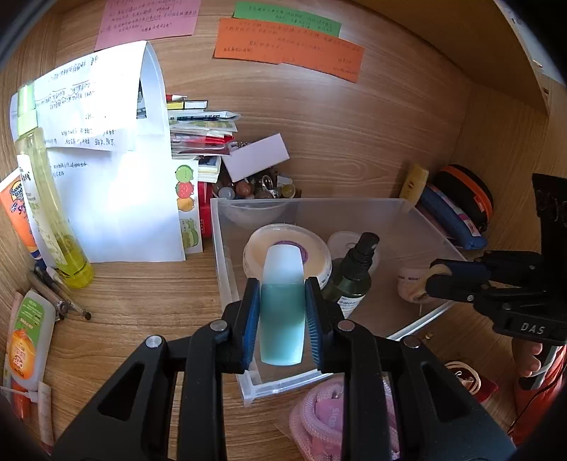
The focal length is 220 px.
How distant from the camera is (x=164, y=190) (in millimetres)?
172

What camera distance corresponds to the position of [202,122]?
180mm

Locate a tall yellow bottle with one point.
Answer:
[53,213]

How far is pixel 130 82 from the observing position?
76mm

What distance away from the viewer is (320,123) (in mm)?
298

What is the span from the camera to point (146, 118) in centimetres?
12.4

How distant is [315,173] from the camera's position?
0.350 metres

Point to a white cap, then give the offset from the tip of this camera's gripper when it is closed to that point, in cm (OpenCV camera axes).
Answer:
[284,265], offset (0.1, -1.4, -0.6)

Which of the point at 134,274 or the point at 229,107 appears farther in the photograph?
the point at 229,107

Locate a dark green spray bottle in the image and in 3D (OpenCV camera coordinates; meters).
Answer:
(353,280), at (0.054, 0.039, 0.161)

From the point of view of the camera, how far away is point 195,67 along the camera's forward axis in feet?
0.666

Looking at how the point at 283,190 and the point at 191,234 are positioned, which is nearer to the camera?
the point at 191,234

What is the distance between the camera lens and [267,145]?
0.762 ft

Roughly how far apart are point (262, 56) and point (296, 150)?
153 mm

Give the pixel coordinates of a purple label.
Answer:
(304,252)

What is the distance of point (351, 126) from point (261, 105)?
149mm

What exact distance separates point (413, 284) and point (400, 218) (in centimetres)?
12.5

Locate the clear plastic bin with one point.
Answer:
[227, 227]

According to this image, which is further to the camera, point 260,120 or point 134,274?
point 260,120

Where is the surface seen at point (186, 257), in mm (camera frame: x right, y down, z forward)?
(-111, 32, 231)

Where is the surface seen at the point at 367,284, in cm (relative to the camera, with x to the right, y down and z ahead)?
(6.8, 4.5, 16.5)

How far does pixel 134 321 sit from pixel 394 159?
47.1 centimetres
